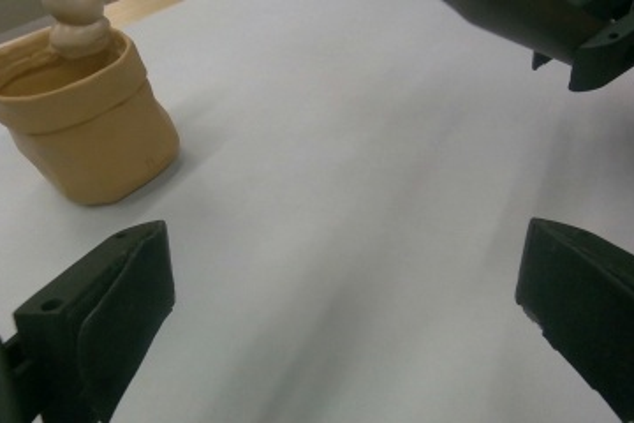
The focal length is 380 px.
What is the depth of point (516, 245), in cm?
22.1
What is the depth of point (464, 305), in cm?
19.5
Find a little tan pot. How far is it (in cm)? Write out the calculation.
Location: (81, 115)
Edges: (21, 152), (140, 60)
Size in the image = sqrt((140 - 21)**2 + (152 - 60)**2) = 150 px
Actual size ~ 7.7 cm
Distance from the camera = focal length * actual size / size in the image = 380 * 7.7 / 150 = 19.5 cm
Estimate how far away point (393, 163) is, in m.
0.262
